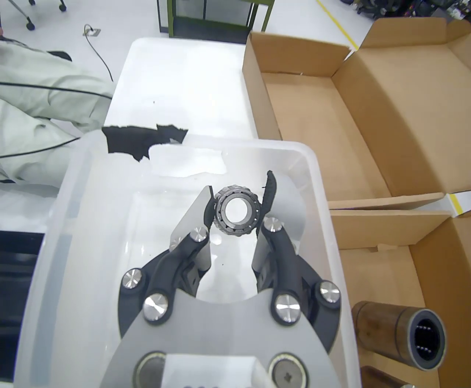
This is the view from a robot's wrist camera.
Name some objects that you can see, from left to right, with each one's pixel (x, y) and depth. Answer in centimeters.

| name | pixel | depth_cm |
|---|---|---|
| translucent plastic bin | [113, 214] | 20.0 |
| black tape piece | [136, 142] | 14.0 |

